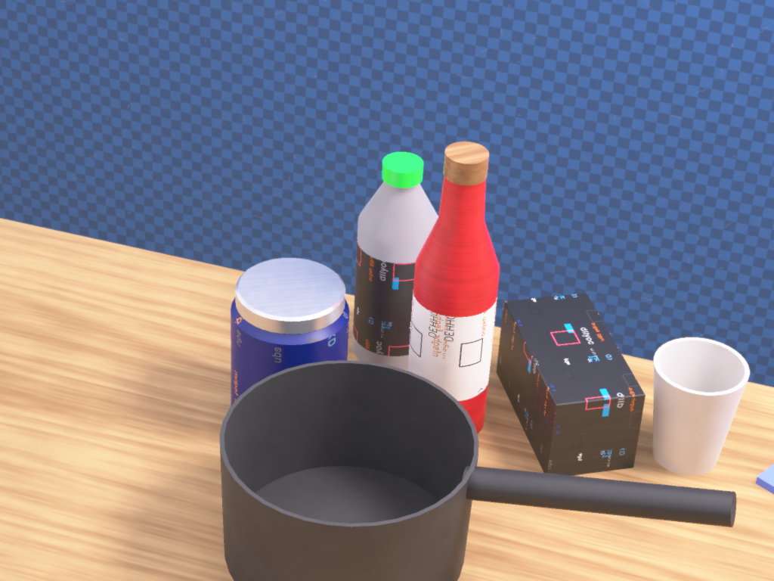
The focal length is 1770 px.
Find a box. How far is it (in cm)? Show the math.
Position in the image: (569, 385)
Endpoints: (530, 299), (611, 470)
Apparent span = √((611 − 530)² + (470 − 299)²) = 189 px
Real span ≈ 14.6 cm
Distance = focal length × real span / apparent span = 1770 × 14.6 / 189 = 136.7 cm
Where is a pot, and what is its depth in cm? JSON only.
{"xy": [386, 470], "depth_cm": 127.3}
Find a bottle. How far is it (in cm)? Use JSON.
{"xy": [390, 261], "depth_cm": 132.1}
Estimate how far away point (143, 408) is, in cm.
132.7
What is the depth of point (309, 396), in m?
1.237
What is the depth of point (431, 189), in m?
1.795
